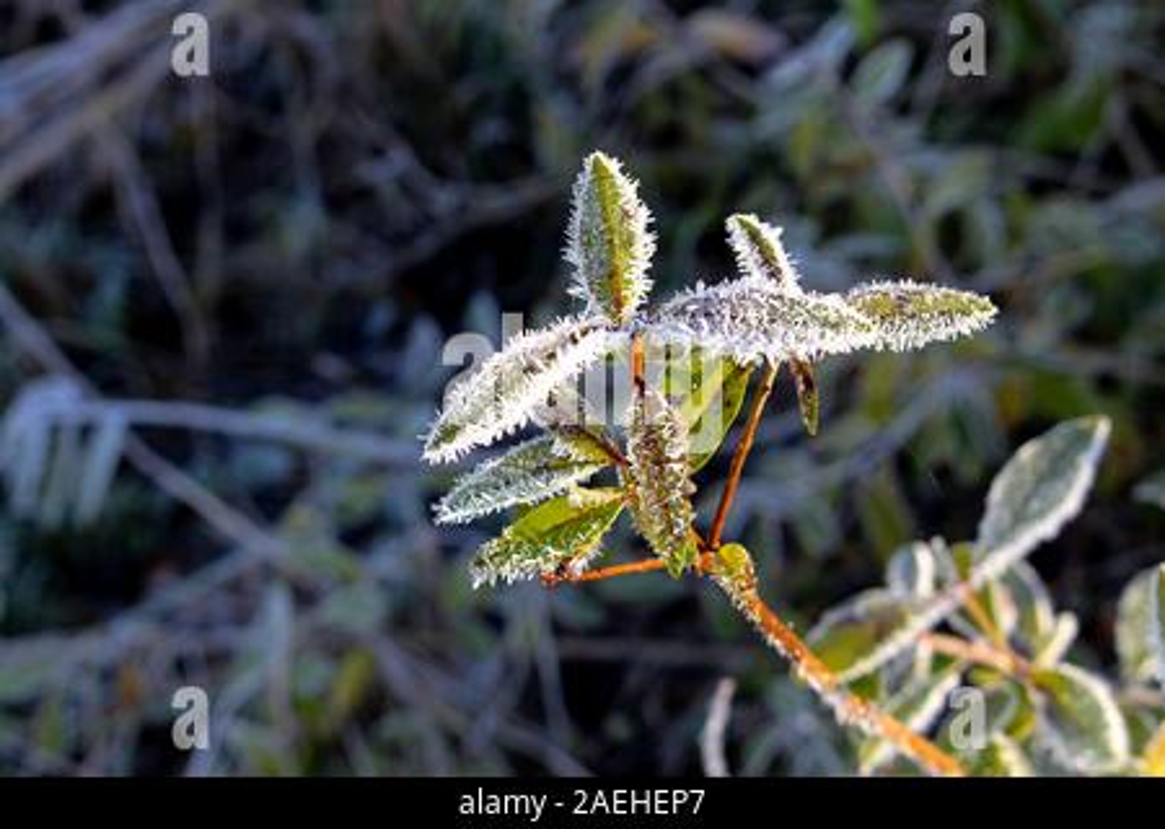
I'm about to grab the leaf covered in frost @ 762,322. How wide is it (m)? 0.011m
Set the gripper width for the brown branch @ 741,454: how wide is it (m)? 0.002m
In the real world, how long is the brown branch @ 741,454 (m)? 0.031m
